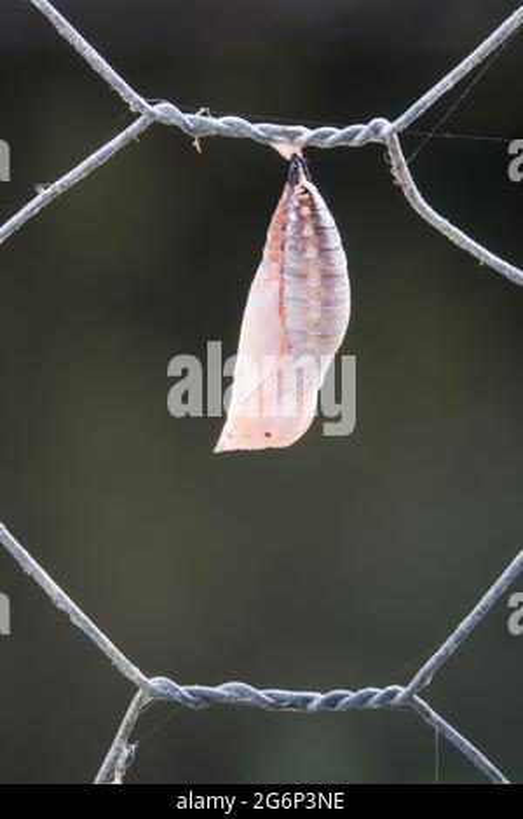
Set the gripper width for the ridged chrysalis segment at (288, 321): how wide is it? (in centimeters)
0.8 cm
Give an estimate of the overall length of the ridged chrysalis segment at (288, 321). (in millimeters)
22 mm
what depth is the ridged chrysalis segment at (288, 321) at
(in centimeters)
14.7 cm
